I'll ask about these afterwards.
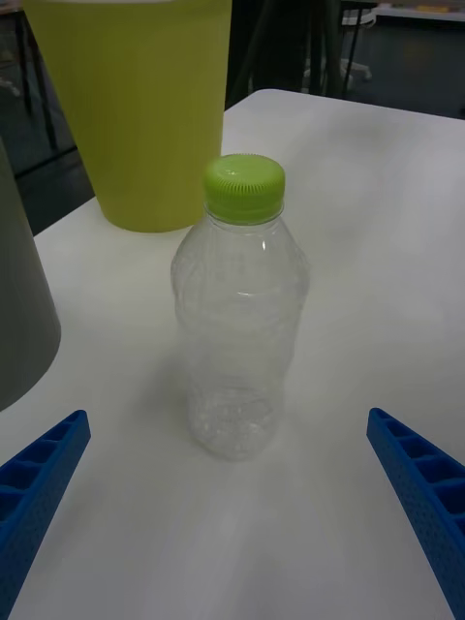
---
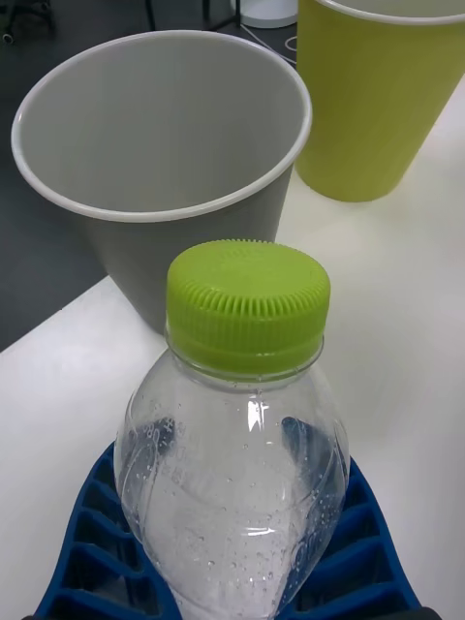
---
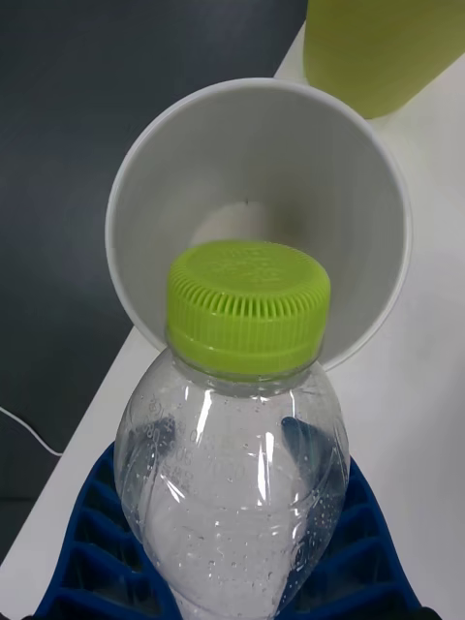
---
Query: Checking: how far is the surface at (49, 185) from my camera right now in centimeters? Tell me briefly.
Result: Approximately 115 cm.
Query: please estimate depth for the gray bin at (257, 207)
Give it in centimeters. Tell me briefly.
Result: It's 47 cm away.
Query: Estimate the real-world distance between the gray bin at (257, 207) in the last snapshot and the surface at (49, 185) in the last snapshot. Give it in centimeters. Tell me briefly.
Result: Somewhere around 93 cm.
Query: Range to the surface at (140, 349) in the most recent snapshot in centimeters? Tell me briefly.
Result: 49 cm or so.
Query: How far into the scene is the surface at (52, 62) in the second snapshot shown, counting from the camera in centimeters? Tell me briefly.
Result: Estimated at 209 cm.
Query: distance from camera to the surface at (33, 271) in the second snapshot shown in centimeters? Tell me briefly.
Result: The depth is 135 cm.
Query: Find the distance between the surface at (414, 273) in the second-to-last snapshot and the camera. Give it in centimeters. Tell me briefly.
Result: Approximately 46 cm.
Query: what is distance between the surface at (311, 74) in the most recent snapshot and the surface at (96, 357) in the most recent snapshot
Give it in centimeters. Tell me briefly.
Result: About 102 cm apart.
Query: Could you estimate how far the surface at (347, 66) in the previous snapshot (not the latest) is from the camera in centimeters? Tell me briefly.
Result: It's roughly 36 cm from the lens.
